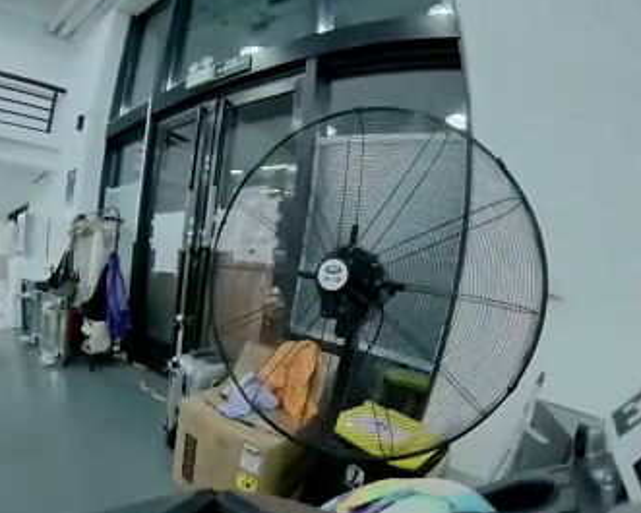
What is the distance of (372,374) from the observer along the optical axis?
163.7cm

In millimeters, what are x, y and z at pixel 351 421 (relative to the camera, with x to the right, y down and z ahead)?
(156, 618, 1056)

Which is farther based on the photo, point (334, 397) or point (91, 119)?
point (91, 119)

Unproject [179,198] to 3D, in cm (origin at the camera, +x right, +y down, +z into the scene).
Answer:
(-116.1, -55.6, 238.2)

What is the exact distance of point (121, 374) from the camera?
1.96 metres

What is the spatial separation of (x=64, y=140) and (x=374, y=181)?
3893 mm

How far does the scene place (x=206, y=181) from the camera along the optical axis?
7.289ft

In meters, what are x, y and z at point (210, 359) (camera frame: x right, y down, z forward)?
(-0.564, 0.531, 1.400)

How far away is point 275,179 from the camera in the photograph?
198.0cm

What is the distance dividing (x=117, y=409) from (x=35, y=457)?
0.70 meters

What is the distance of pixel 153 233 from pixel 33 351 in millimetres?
1841

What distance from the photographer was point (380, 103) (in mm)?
1921

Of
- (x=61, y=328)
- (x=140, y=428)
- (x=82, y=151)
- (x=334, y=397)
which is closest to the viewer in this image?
(x=334, y=397)

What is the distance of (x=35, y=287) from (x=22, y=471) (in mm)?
2589

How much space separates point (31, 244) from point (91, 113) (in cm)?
208.0

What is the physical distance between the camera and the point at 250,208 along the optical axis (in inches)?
79.63

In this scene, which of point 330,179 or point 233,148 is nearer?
point 330,179

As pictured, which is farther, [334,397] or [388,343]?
[388,343]

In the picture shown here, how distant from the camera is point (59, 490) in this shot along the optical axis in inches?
24.35

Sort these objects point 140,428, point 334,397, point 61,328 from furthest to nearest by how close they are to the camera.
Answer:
point 61,328 > point 140,428 > point 334,397

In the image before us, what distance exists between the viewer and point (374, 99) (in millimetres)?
1939

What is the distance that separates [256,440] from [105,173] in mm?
3517

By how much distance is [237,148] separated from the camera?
2.23 meters
